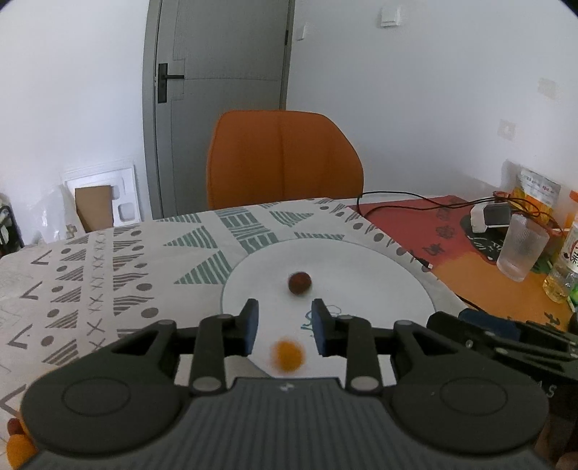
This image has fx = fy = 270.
closest to cam between the white plate at (379,268) and pixel (379,49)?
Looking at the white plate at (379,268) and pixel (379,49), the camera sits closer to the white plate at (379,268).
closest to cam between pixel (104,137) and the orange chair at (285,159)?
Looking at pixel (104,137) and the orange chair at (285,159), the camera sits closer to the orange chair at (285,159).
closest to cam between pixel (281,24) and pixel (474,147)?
Looking at pixel (281,24) and pixel (474,147), the camera sits closer to pixel (474,147).
closest to cam between pixel (165,224) and pixel (107,127)?
Looking at pixel (165,224) and pixel (107,127), the camera sits closer to pixel (165,224).
Give me the range from the camera to pixel (313,344). I need it in mm.
The estimated depth of pixel (313,344) from the camera is 237 mm.
Give me the direct distance from pixel (165,224) to the orange chair at (285,159). I need it in mm.
Measured in 3D, the distance from pixel (165,224) to the orange chair at (285,159) is 457 mm.
